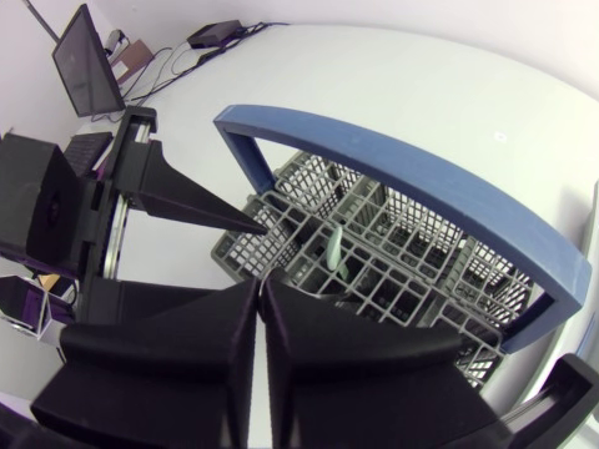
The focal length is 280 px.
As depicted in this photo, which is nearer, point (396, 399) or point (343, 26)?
point (396, 399)

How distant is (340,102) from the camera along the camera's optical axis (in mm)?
496

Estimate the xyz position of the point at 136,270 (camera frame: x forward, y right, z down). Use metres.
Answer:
(0.467, -0.303, 0.090)

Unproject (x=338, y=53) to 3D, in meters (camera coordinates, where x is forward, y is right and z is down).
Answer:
(0.576, 0.103, -0.399)

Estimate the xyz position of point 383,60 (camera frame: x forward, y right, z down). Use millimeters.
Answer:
(528, 195, -352)

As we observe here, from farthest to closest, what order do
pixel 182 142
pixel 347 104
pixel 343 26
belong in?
pixel 343 26 > pixel 182 142 > pixel 347 104

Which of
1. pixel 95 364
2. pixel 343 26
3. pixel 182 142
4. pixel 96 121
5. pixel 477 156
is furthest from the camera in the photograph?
pixel 96 121

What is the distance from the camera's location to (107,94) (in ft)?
2.132

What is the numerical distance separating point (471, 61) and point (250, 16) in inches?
26.03

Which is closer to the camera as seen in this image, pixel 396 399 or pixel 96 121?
pixel 396 399

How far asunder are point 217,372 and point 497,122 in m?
0.539

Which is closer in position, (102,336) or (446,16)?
(102,336)

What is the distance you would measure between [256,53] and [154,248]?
0.571m

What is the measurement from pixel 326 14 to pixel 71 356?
0.843m

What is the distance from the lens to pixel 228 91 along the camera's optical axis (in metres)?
0.612

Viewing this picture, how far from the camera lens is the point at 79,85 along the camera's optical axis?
2.112ft

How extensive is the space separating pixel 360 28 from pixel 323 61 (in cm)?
18.8

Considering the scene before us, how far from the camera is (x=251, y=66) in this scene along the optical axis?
637mm

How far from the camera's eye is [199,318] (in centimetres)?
5.9

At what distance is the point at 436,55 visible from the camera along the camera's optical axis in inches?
19.65

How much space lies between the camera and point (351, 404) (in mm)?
40

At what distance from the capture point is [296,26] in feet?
2.258

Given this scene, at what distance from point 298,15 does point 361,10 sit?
190 millimetres
